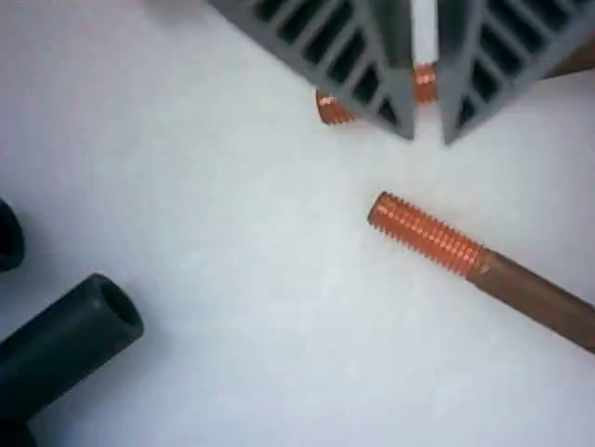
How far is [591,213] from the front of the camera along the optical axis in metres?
0.22

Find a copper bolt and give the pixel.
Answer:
(334, 106)

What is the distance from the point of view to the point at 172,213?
0.762 feet

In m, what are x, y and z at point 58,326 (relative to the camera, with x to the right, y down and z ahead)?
(-0.104, 0.045, 0.183)

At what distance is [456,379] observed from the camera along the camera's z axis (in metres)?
0.21

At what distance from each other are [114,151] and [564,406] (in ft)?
0.89

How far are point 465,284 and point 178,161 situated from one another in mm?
168

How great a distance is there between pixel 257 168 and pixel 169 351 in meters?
0.11

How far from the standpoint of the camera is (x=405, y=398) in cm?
21.5

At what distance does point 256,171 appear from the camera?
0.754ft

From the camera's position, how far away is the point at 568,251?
21.9 centimetres

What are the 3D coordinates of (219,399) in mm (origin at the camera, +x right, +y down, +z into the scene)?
(-40, 92, 220)

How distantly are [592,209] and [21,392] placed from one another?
0.29 m

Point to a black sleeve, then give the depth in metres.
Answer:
(65, 340), 0.183 metres

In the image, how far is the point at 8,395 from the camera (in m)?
0.18

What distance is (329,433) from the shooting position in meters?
0.21
